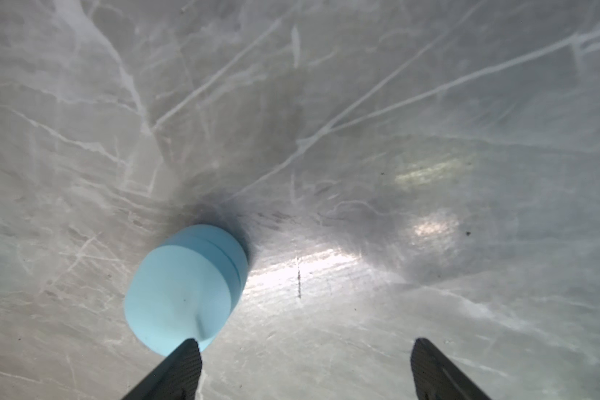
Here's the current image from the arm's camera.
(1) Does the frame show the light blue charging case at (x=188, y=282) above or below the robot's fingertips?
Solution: above
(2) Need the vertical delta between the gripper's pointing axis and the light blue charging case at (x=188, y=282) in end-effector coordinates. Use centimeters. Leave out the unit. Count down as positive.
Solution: -2.2
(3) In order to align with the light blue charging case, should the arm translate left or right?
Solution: left
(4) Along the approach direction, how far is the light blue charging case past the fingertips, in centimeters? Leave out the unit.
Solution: 1.1
